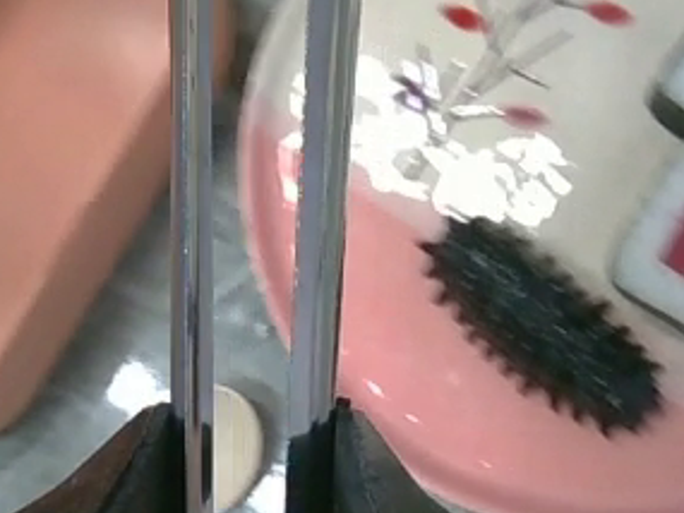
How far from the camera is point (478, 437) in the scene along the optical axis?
268 millimetres

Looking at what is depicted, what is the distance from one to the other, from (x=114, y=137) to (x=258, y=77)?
2.17 inches

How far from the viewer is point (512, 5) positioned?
0.28 metres

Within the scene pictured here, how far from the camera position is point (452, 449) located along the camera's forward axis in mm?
269

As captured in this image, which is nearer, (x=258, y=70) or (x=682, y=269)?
(x=682, y=269)

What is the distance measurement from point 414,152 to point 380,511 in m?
0.19

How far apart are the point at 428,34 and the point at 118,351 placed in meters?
0.14

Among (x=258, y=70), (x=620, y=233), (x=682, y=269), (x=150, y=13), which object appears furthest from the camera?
(x=150, y=13)

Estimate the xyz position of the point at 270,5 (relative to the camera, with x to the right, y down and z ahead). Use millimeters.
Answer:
(-23, -79, 302)

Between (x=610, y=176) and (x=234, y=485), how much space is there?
0.14 metres

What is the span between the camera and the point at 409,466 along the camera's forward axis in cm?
26.5

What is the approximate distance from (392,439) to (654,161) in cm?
10.5

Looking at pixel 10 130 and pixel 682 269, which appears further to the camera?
pixel 10 130

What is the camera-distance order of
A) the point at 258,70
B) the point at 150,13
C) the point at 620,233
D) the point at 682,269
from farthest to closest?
1. the point at 150,13
2. the point at 258,70
3. the point at 620,233
4. the point at 682,269

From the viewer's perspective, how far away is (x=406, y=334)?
0.904 ft

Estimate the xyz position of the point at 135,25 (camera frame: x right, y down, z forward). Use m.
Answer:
(-0.067, -0.075, 0.307)

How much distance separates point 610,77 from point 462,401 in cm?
9.9

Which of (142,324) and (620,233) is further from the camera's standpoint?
(142,324)

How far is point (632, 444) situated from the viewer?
0.26 m

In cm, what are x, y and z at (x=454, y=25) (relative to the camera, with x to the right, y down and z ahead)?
(3.2, -6.7, 28.0)

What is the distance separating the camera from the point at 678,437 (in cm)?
25.6

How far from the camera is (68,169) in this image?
12.17 inches

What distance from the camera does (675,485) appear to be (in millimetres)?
254
